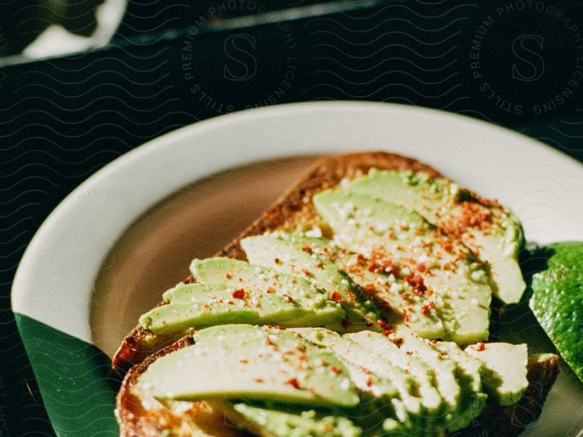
* **camera depth of the white plate rim @ (x=319, y=135) (cm):** 53.4
* **the lime wedge @ (x=582, y=311) depth estimate (cm):** 46.2
